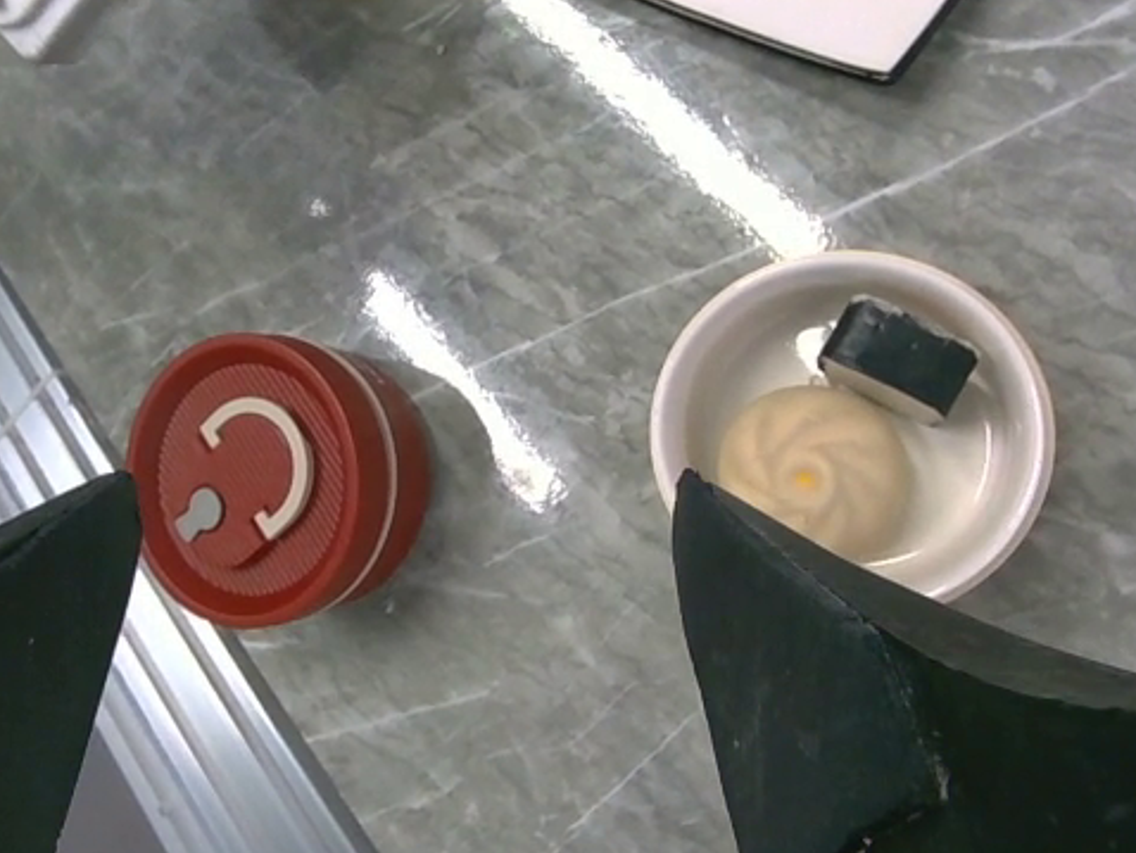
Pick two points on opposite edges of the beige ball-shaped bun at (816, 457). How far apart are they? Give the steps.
Actual size ≈ 5.9 cm
Edges: (737, 411), (906, 510)
Size in the image = √((906 − 737)² + (510 − 411)²) = 196 px
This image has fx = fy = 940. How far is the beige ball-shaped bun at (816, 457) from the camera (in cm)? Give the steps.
Depth = focal length × actual size ÷ size in the image = 940 × 5.9 ÷ 196 = 28.3 cm
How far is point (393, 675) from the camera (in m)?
0.40
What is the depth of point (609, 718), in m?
0.36
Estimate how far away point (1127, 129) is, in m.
0.30
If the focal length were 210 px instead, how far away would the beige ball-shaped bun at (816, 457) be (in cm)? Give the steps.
Depth = focal length × actual size ÷ size in the image = 210 × 5.9 ÷ 196 = 6.3 cm
